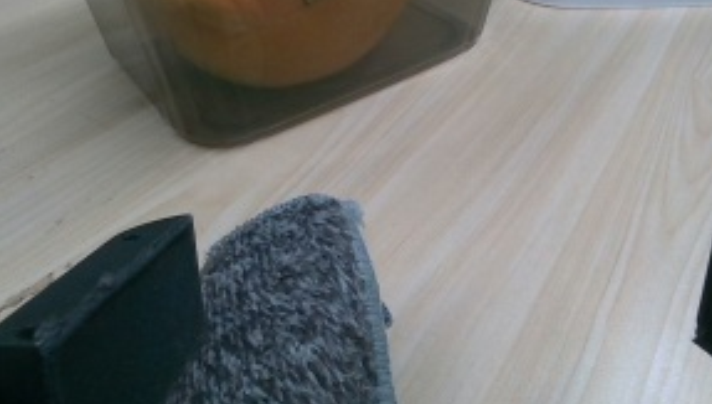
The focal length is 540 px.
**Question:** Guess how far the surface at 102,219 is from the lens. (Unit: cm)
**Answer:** The camera is 23.3 cm from the surface at 102,219.

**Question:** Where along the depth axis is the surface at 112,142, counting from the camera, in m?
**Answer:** The camera is 0.267 m from the surface at 112,142.

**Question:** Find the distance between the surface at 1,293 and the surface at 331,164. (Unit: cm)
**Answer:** Close to 13.7 cm.

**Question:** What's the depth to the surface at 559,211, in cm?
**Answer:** Somewhere near 23.4 cm.

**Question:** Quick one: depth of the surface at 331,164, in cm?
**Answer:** The depth is 25.6 cm.

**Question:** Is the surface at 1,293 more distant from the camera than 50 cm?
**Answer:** No.

